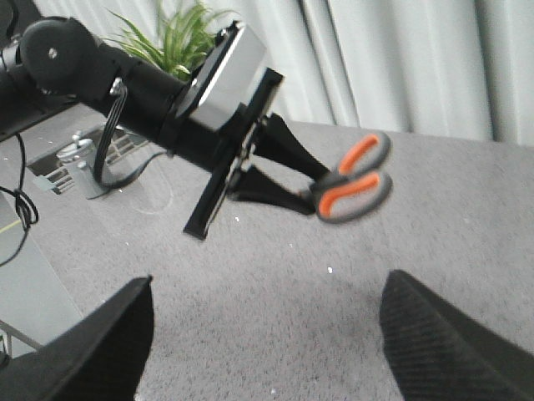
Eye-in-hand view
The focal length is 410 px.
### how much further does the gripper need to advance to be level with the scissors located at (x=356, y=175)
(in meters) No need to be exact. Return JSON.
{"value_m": 0.21}

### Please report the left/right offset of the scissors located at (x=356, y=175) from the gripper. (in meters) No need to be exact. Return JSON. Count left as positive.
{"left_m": -0.07}

